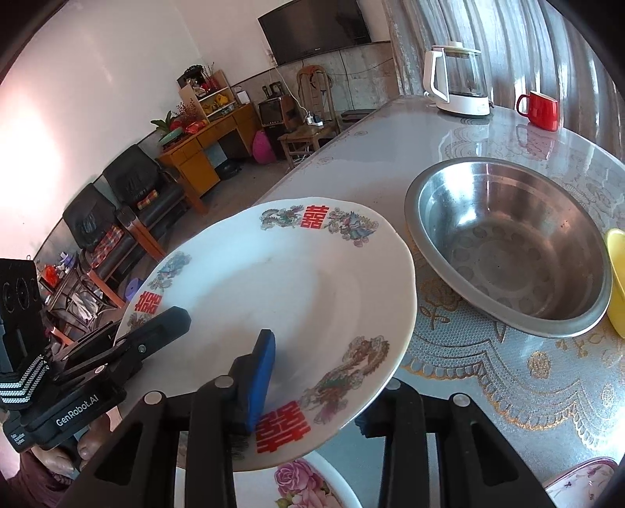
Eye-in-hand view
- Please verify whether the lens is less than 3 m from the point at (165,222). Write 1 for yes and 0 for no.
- 1
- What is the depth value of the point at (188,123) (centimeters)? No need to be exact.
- approximately 206 cm
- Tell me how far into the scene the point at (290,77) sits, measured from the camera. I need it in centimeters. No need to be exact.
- approximately 170 cm
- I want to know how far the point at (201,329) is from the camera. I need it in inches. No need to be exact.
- approximately 6 in
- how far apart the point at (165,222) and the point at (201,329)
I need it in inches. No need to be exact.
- approximately 101 in
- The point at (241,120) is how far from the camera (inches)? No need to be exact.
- approximately 88 in
